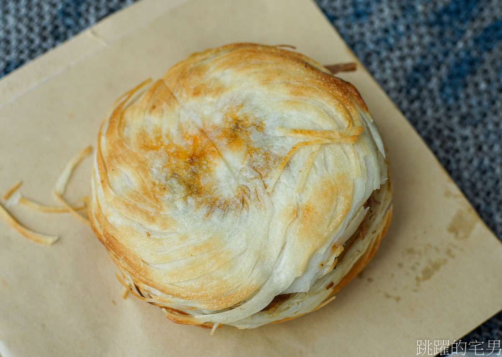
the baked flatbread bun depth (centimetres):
21.5
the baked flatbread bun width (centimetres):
9.0
